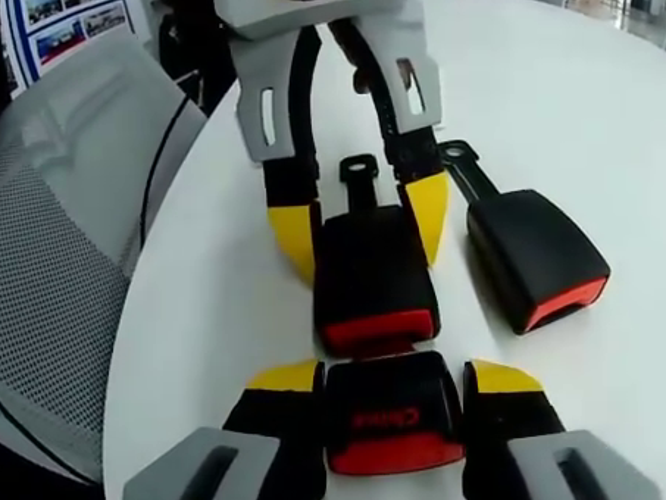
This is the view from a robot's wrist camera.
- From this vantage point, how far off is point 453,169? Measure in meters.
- ~0.200 m
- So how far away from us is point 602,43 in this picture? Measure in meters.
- ~0.397 m
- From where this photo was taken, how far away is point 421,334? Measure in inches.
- ~4.9 in
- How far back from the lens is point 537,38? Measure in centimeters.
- ~41.2 cm
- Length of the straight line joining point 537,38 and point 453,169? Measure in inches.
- ~20.6 in
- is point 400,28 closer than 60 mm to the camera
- nope
